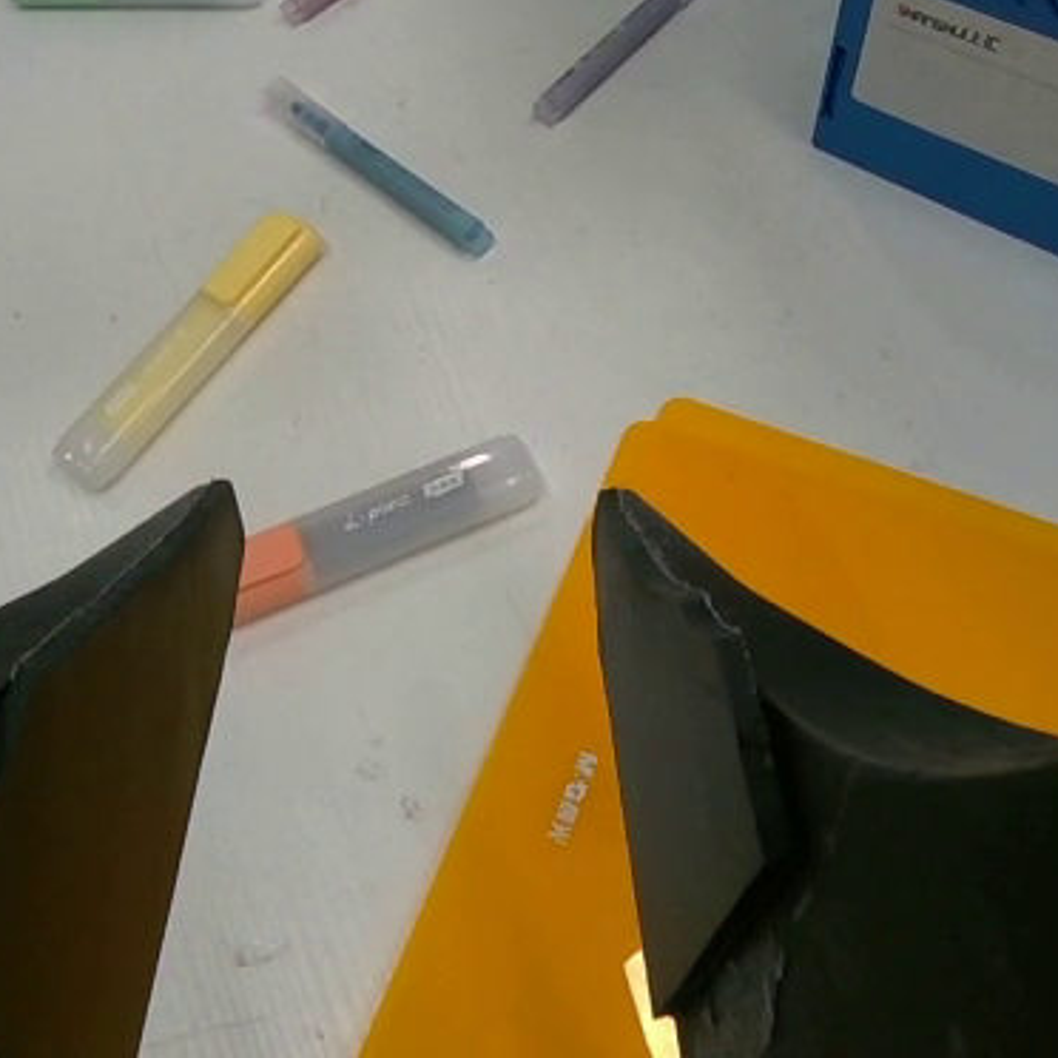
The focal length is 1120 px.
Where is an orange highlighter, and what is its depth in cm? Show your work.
Location: (408, 516)
Edge pixels: (365, 492), (393, 561)
Span in pixels = √((393 - 365)² + (561 - 492)²) = 74 px
Real span ≈ 2.3 cm
Distance = focal length × real span / span in pixels = 1120 × 2.3 / 74 = 34.8 cm
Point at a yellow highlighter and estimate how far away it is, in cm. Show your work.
Location: (280, 248)
Edge pixels: (72, 476), (302, 225)
Span in pixels = √((302 - 72)² + (476 - 225)²) = 340 px
Real span ≈ 11.6 cm
Distance = focal length × real span / span in pixels = 1120 × 11.6 / 340 = 38.2 cm
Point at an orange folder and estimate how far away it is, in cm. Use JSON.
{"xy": [1050, 629], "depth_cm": 30.5}
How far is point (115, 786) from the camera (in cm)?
9.8
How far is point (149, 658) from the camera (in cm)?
10.8
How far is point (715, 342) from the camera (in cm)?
36.7
